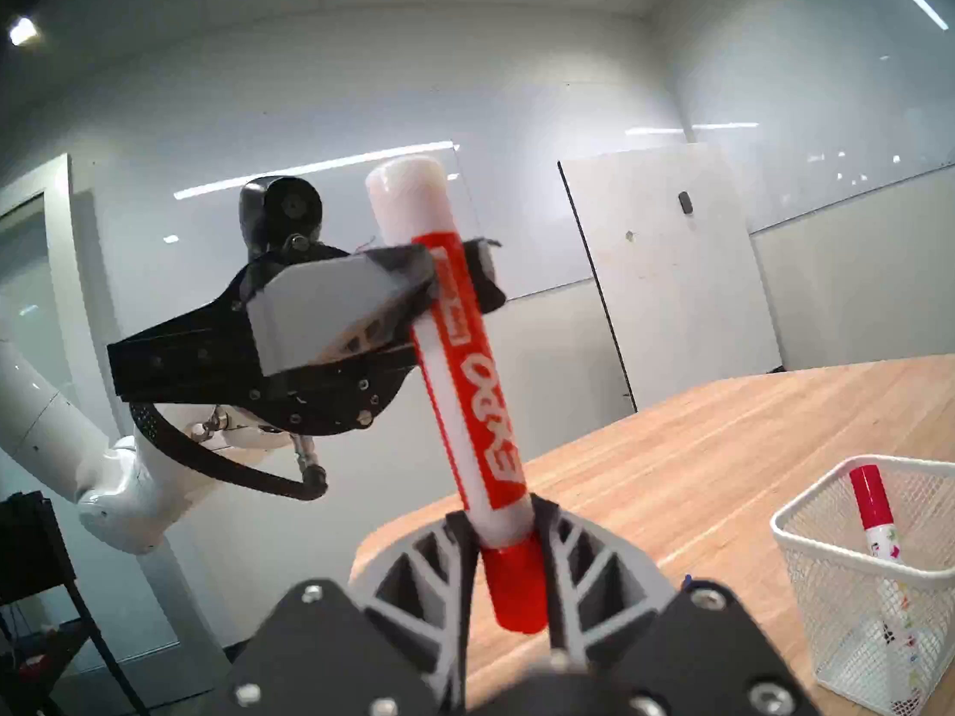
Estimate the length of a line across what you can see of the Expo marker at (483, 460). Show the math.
Real size ≈ 12.4 cm
Opposite edges: (400, 162), (532, 634)
Size in pixels = √((532 − 400)² + (634 − 162)²) = 490 px
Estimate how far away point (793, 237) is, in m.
2.323
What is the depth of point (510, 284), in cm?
217.1
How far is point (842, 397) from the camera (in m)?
0.618
